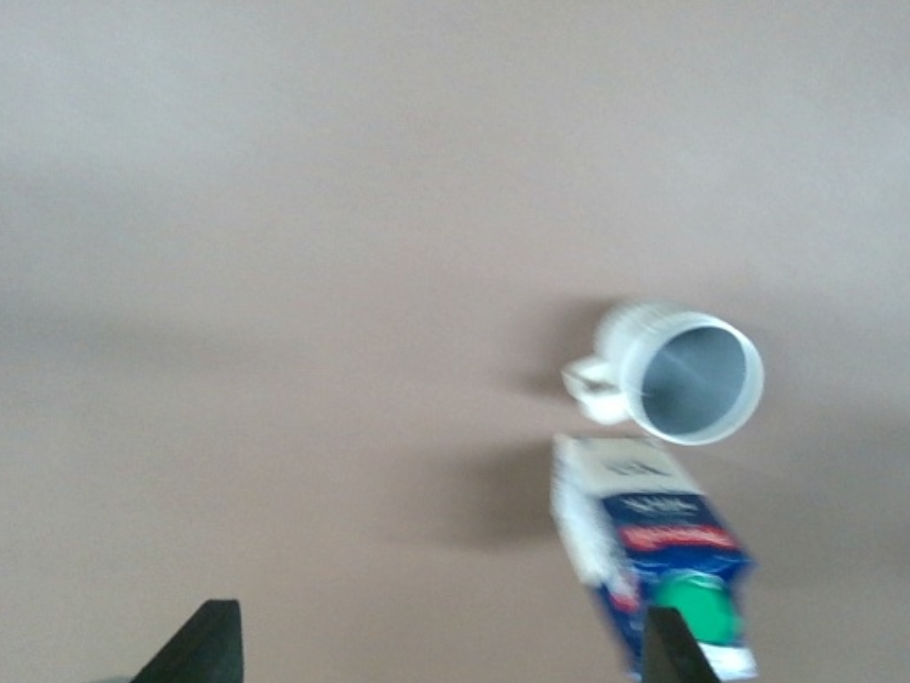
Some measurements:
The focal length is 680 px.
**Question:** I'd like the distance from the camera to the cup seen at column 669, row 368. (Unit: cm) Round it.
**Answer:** About 53 cm.

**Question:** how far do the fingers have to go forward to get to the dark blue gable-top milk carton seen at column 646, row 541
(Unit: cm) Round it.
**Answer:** About 22 cm.

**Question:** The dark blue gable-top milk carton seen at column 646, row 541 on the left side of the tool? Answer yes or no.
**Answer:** No.

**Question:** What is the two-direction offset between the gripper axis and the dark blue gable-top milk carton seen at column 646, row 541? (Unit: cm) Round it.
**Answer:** Right: 10 cm, down: 4 cm.

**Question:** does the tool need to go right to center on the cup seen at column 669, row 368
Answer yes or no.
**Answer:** Yes.

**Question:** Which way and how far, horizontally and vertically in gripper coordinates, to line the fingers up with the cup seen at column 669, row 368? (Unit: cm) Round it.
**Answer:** Right: 15 cm, up: 4 cm.

